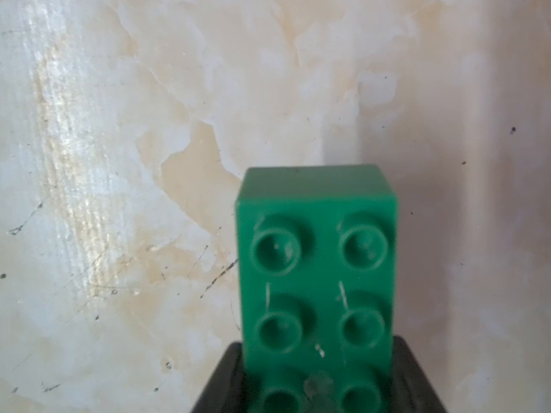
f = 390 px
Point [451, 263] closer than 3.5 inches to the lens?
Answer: No.
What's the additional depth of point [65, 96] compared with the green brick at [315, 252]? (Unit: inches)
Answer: 2.7 inches.
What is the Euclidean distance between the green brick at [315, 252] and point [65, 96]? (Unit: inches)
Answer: 4.7 inches.
